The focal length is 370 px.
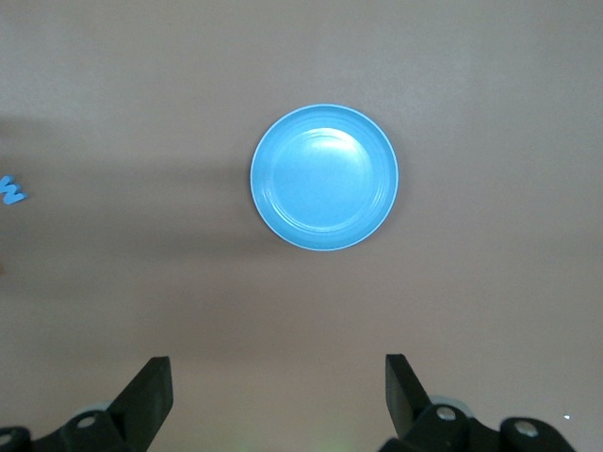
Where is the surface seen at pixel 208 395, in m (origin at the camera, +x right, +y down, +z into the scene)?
(-0.160, 0.283, 0.612)

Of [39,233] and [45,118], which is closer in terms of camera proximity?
[45,118]

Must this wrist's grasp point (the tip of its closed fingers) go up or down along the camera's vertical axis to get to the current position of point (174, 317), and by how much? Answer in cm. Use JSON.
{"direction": "down", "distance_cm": 8.4}

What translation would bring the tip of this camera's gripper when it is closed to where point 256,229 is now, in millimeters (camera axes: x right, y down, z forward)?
(-57, -57, 369)

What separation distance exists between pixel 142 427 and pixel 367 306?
0.464 meters

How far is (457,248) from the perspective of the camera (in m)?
0.526

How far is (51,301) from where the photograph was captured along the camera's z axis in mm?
580

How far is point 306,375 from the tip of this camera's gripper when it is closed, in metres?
0.466

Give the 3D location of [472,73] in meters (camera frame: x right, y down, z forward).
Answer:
(0.218, -0.198, 0.466)

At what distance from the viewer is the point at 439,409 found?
10.7cm

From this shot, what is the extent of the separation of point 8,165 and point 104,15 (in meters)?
0.257

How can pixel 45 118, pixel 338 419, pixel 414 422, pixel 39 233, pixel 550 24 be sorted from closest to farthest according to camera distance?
1. pixel 414 422
2. pixel 550 24
3. pixel 45 118
4. pixel 39 233
5. pixel 338 419

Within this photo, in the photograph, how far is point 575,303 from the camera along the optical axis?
0.540 meters

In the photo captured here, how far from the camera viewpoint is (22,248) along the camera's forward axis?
558 millimetres

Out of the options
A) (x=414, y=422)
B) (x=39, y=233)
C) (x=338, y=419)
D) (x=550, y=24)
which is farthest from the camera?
(x=338, y=419)

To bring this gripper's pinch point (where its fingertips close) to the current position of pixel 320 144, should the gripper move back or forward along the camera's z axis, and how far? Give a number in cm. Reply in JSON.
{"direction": "forward", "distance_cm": 33.0}

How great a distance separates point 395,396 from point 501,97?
0.467m

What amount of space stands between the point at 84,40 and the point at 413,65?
0.433 m

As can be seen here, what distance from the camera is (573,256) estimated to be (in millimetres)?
522

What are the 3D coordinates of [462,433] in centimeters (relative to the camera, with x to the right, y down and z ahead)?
(4.2, 5.5, 9.6)

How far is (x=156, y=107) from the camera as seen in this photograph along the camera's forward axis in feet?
1.623

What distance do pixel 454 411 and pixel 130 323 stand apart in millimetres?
587

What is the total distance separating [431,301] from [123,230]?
1.555ft

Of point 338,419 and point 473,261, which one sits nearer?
point 473,261

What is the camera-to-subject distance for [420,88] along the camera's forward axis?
0.474 meters

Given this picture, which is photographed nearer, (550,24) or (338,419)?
(550,24)

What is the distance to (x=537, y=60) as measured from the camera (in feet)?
1.504
